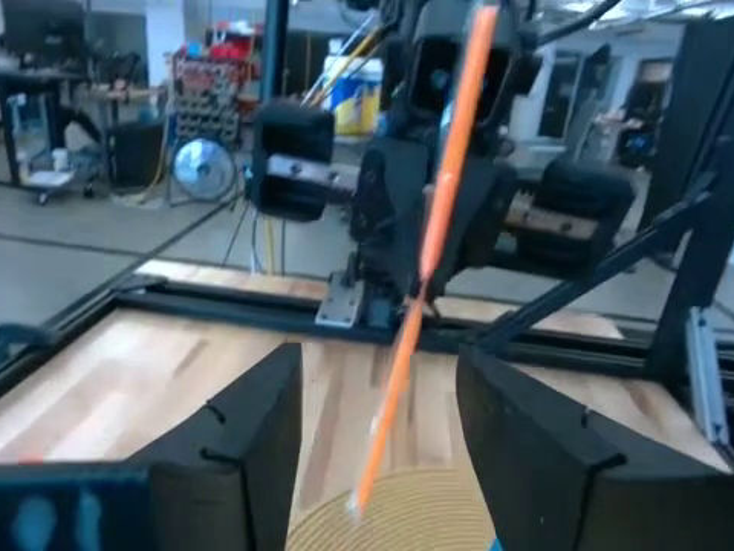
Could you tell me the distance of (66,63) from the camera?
369.3cm

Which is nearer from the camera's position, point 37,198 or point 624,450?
point 624,450

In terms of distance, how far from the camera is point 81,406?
1.544 feet

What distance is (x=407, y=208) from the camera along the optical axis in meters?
0.224

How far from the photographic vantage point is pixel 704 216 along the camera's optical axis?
1.817 feet

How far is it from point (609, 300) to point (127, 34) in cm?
413.4

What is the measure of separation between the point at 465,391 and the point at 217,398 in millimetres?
50

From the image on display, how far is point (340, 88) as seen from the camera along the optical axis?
1245 millimetres

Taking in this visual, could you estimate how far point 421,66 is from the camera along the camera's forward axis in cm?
24.2

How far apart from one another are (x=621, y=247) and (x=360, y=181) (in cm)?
45.1

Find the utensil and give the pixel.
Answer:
[436,215]

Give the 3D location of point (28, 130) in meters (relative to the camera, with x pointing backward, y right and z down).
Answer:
(-3.747, -2.675, -1.142)

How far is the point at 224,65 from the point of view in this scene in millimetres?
4000

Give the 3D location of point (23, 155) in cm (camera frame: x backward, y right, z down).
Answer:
(-376.2, -272.4, -95.3)

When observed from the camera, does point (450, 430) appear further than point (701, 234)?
No

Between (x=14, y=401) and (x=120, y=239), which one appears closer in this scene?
(x=14, y=401)

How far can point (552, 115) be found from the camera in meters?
3.795

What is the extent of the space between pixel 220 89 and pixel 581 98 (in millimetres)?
2836
